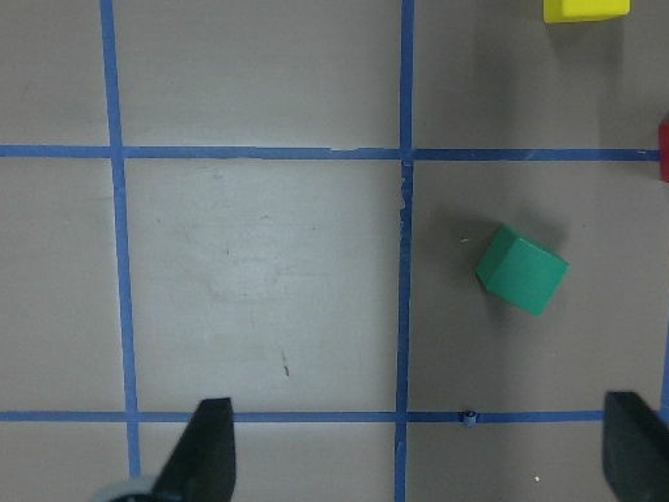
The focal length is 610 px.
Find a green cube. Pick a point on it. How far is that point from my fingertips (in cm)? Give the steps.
Where the fingertips would meet: at (413, 408), depth ≈ 16.0 cm
Green cube: at (518, 269), depth ≈ 46.9 cm
Forward = object depth - fingertip depth = 46.9 - 16.0 = 30.9 cm
Right of the fingertips ≈ 10.5 cm
Down from the fingertips ≈ 0.4 cm
Straight-line distance = √(forward² + right² + down²) = √(30.9² + 10.5² + 0.4²) = 32.6 cm
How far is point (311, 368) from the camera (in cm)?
53.7
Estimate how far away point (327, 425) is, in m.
0.547
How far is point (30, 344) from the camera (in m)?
0.528
